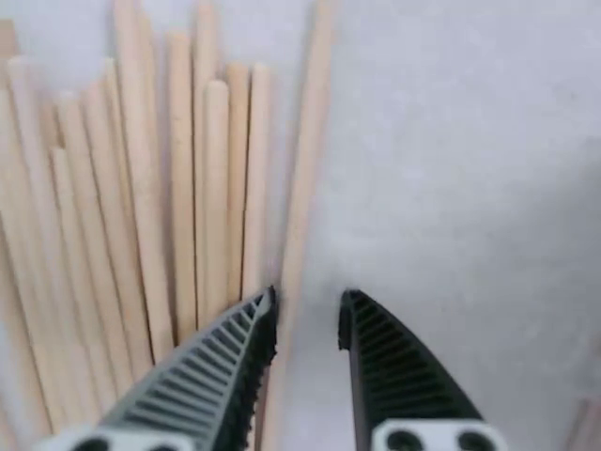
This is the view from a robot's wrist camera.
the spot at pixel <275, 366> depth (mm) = 135
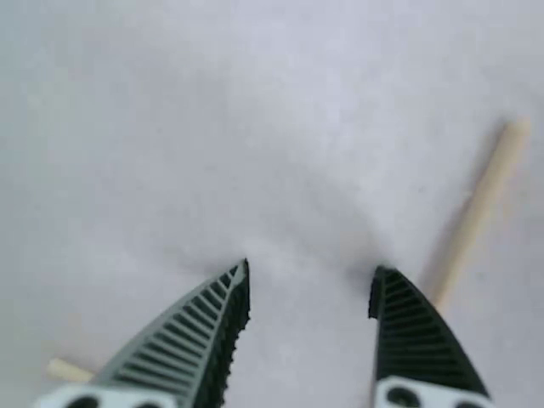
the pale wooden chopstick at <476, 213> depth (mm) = 130
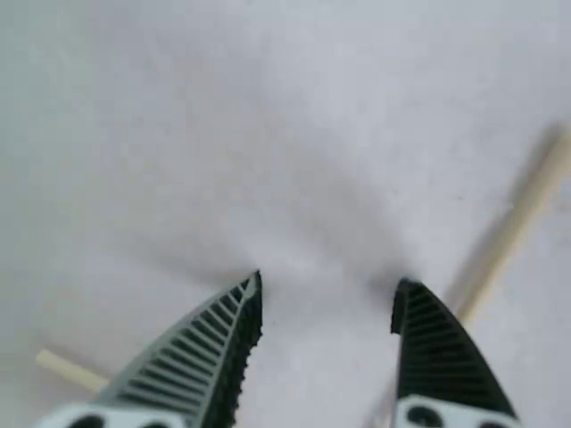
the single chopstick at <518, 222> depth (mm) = 128
